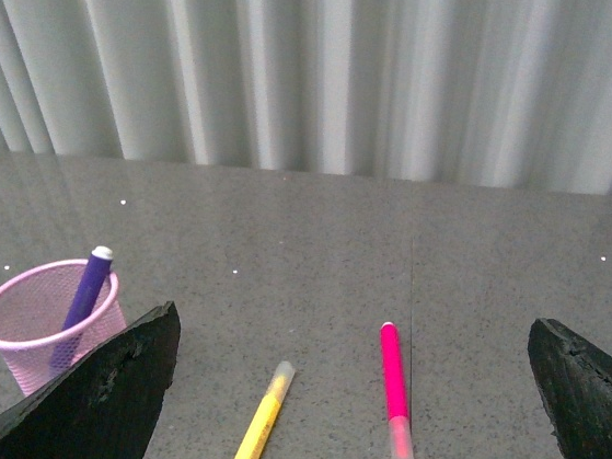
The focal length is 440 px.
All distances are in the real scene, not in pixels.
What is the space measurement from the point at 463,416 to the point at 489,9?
0.505 meters

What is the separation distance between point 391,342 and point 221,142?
0.479 m

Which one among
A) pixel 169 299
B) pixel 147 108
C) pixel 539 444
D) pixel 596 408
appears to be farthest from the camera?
pixel 147 108

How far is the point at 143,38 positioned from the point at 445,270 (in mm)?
554

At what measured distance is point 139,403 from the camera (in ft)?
0.274

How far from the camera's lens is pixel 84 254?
519mm

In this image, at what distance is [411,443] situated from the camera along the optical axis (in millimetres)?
305

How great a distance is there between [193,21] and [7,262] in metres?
0.397

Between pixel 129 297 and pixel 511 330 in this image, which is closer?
pixel 511 330

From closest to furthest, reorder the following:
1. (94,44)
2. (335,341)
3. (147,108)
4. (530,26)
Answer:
(335,341) → (530,26) → (94,44) → (147,108)

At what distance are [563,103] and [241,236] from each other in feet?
1.580

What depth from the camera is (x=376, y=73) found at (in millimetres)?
636

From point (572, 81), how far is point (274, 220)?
0.447 m

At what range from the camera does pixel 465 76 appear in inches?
23.96

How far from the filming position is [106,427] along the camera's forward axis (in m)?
0.073

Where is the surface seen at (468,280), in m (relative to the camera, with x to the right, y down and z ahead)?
(0.173, 0.055, 0.459)

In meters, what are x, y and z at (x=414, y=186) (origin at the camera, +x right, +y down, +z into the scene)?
(0.165, -0.065, 0.659)

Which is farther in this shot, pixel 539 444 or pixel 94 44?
pixel 94 44

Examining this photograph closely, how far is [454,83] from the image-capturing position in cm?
61.3

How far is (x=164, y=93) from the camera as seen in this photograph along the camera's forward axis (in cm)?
71.9

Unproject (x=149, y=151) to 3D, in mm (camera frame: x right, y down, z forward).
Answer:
(-270, -134, 759)

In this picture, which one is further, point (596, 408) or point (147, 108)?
point (147, 108)

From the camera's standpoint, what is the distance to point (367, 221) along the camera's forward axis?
1.862 ft
